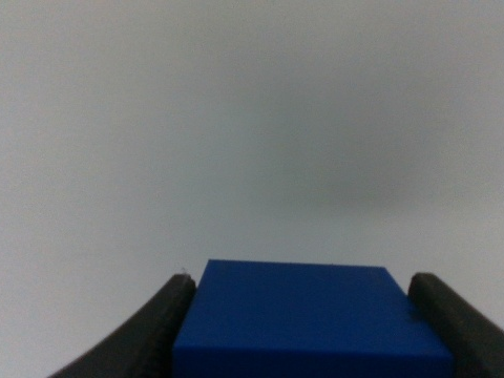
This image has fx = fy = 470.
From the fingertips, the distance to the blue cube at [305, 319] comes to 17 mm.
